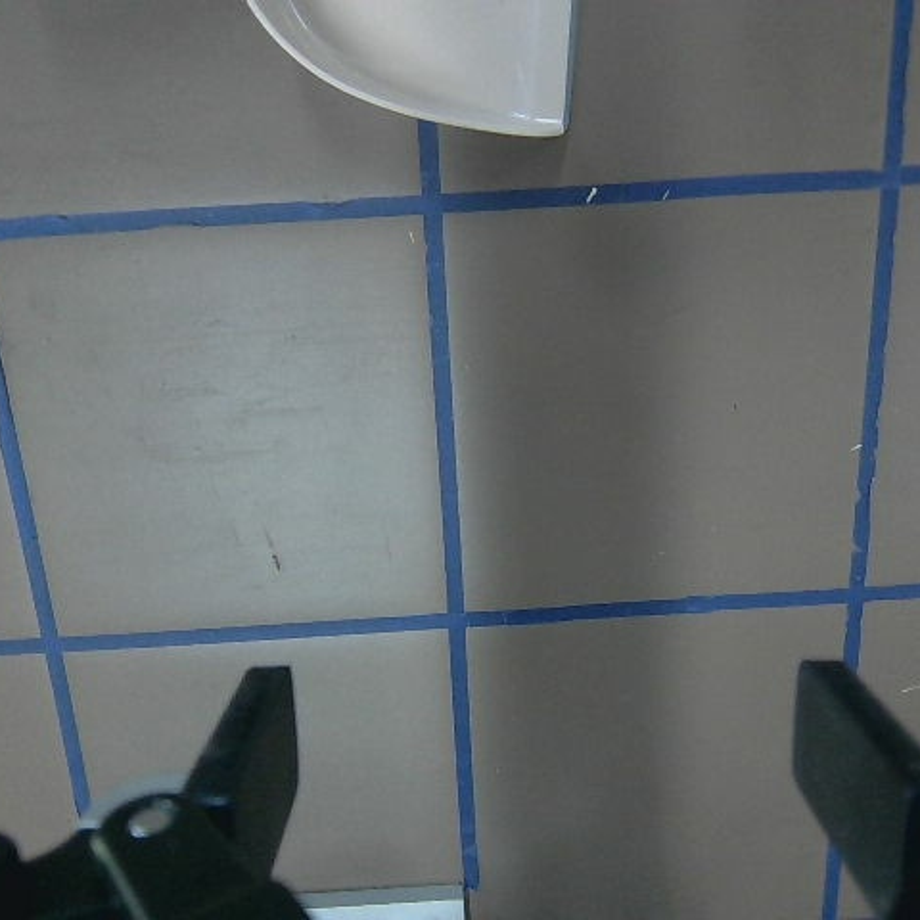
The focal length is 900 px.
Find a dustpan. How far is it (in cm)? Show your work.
Location: (485, 66)
Edge pixels: (307, 68), (570, 68)
Apparent span = 570 - 307 = 263 px
Real span: about 12.8 cm
Distance = focal length * real span / apparent span = 900 * 12.8 / 263 = 43.8 cm
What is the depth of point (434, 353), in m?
0.48
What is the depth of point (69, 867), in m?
0.10
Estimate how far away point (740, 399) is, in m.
0.50
